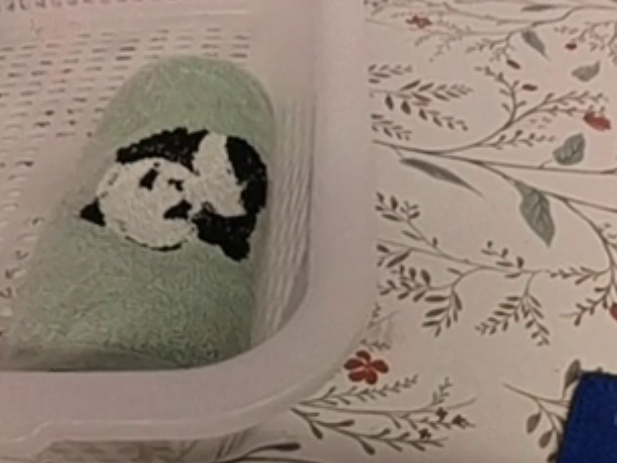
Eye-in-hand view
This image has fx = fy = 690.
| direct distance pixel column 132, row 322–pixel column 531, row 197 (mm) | 199 |
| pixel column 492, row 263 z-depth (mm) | 276 |
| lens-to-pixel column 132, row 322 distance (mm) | 176 |
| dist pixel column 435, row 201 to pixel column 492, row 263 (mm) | 41 |
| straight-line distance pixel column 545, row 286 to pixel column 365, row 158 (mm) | 139 |
